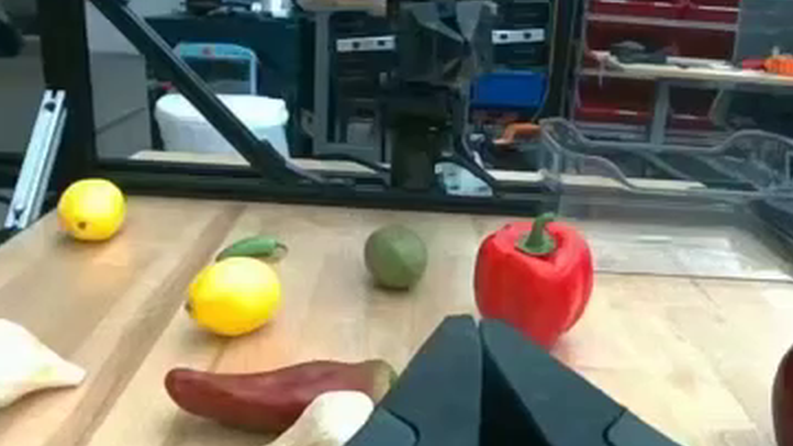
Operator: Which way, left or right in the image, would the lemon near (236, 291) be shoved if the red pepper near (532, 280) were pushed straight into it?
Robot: left
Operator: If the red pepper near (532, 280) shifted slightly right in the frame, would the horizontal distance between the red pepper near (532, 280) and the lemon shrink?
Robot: no
